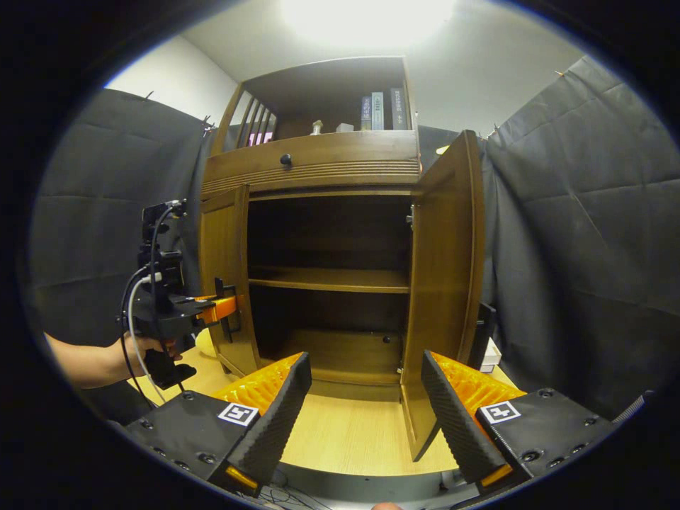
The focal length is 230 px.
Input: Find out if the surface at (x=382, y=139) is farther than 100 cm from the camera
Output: no
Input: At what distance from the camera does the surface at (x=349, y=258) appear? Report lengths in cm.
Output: 83.6 cm
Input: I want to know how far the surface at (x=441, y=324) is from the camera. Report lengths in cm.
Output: 21.7 cm
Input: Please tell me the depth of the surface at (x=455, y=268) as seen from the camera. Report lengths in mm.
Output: 185 mm
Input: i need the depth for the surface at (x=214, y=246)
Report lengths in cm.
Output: 45.6 cm
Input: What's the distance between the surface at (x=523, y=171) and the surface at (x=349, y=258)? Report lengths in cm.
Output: 91.7 cm
